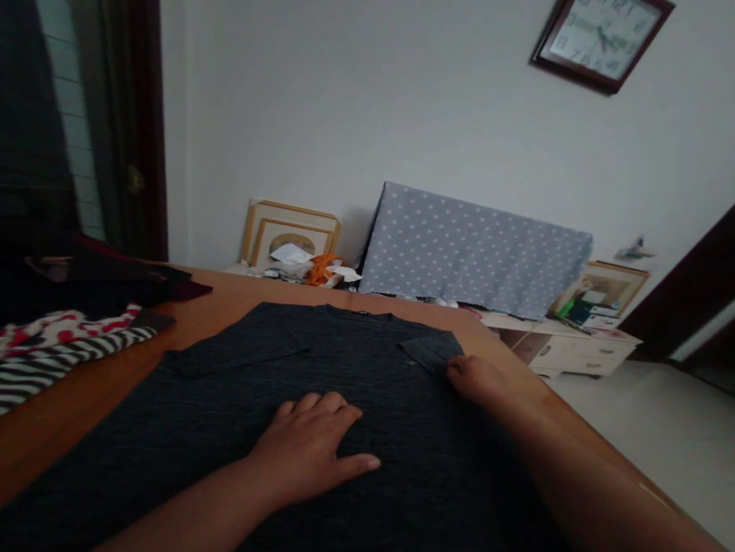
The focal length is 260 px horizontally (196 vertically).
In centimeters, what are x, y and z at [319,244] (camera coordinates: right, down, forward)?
(-27.4, -23.8, 152.8)

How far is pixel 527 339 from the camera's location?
1.574 m

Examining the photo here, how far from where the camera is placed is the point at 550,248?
143.5cm

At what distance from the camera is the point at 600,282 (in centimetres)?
189.5

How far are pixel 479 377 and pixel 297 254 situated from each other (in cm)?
126.1

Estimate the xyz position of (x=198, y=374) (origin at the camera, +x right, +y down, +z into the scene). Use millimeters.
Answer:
(-250, 196, 394)

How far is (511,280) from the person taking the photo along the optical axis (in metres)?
1.525

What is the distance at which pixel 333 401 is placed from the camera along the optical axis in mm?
324

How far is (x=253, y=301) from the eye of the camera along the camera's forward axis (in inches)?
26.07

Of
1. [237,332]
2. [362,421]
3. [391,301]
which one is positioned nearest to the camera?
[362,421]

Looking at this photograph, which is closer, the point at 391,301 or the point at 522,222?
the point at 391,301

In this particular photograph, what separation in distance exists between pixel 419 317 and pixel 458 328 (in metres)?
0.121

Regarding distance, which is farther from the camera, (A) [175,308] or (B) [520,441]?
(A) [175,308]

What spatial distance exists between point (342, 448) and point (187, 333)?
37.1 cm

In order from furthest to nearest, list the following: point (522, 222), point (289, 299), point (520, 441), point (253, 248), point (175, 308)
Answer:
point (253, 248) > point (522, 222) > point (289, 299) > point (175, 308) > point (520, 441)

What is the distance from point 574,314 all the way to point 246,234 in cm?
243.2

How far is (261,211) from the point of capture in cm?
148.5

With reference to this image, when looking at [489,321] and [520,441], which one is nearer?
[520,441]

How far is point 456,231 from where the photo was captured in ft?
4.387

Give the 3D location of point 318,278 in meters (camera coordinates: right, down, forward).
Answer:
(-0.248, 0.016, 1.344)

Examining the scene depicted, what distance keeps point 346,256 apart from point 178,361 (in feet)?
3.792

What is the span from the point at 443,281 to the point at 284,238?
98.2 cm

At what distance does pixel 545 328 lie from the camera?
5.204ft
